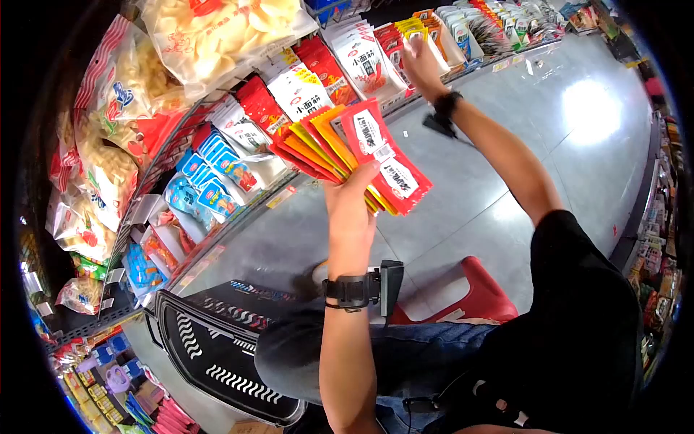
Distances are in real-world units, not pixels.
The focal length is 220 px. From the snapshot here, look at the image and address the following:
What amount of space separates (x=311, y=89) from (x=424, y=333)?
1.695ft

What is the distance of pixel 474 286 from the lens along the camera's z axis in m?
0.535

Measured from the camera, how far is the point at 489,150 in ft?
0.950

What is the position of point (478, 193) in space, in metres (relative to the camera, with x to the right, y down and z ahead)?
(0.432, -0.093, 0.684)

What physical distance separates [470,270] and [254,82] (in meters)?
0.798

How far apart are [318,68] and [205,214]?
1.731 feet

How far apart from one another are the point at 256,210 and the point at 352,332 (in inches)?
19.22

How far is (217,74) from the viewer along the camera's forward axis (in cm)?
18.0

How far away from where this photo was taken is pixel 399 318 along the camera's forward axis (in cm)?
59.0

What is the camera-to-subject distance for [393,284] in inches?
10.47

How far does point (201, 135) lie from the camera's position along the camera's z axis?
420 mm

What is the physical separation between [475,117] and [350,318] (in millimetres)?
331

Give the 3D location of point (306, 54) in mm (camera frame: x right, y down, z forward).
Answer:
(-113, -393, 405)

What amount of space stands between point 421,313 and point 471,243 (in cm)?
30.7

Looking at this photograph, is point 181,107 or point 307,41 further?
point 307,41

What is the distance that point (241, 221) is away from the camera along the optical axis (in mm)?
600

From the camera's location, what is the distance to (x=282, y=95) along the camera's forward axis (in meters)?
0.411

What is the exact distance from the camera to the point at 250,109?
423mm

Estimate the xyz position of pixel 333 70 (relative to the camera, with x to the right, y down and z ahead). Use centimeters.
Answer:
(-5.2, -36.1, 44.4)
